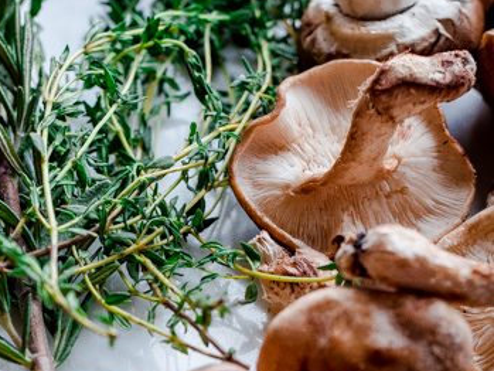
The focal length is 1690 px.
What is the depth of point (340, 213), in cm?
34.0
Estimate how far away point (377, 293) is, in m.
0.295
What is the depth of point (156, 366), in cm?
32.3
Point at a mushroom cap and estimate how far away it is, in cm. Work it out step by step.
Location: (319, 143)
Opposite edges: (237, 152), (474, 183)
Span in the image = sqrt((474 - 237)^2 + (183 - 152)^2) = 239 px
Physical span ≈ 4.8 cm
Depth = focal length * physical span / span in the image = 1690 * 4.8 / 239 = 33.9 cm
